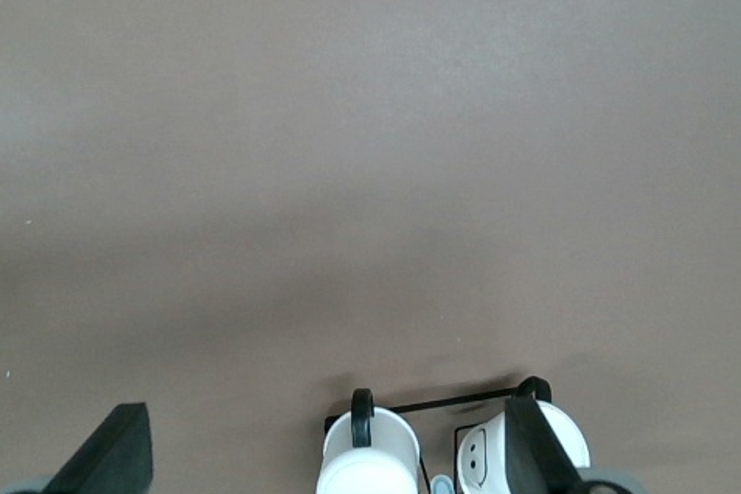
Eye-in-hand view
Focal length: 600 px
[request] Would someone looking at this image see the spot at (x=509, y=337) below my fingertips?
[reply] No.
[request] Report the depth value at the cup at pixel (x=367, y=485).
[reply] 500 mm.
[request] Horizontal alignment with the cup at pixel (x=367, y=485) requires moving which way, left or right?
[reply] Right.
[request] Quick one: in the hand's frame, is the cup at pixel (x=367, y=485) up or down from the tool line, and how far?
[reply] Down 223 mm.
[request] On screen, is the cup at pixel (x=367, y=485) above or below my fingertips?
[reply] Below.
